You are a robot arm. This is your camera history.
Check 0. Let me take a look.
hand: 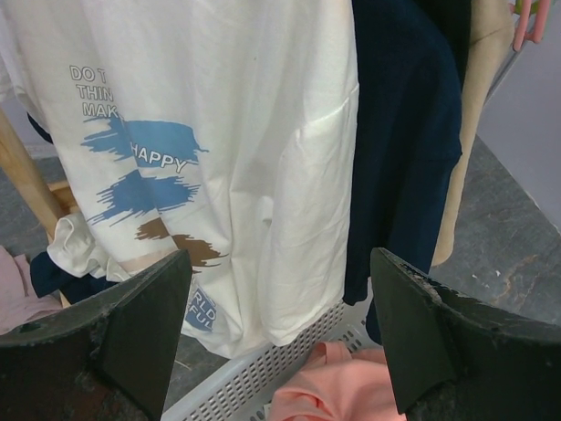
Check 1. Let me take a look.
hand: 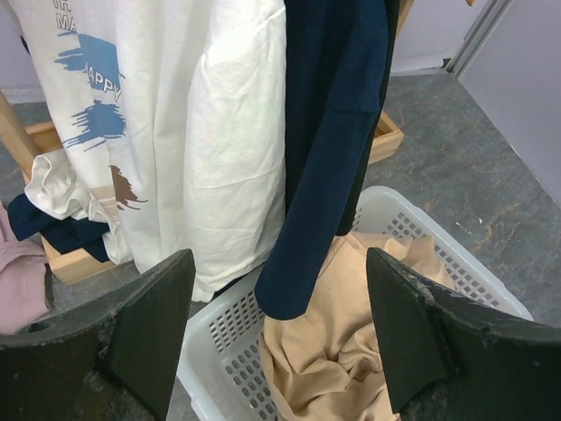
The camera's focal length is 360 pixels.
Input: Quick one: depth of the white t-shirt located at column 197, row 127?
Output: 7.3 inches
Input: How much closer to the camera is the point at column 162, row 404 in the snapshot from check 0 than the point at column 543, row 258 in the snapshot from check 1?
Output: 18.7 inches
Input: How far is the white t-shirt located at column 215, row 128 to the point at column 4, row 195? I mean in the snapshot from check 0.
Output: 20.6 inches
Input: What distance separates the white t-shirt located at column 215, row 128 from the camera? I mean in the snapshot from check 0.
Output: 9.0 inches
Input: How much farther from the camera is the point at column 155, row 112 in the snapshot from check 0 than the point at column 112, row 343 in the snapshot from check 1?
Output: 7.1 inches
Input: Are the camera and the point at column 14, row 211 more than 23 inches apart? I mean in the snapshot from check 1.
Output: No
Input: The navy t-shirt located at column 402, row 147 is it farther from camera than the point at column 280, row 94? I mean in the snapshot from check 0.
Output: Yes
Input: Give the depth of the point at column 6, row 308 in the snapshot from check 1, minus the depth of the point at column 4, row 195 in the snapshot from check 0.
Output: -6.1 inches
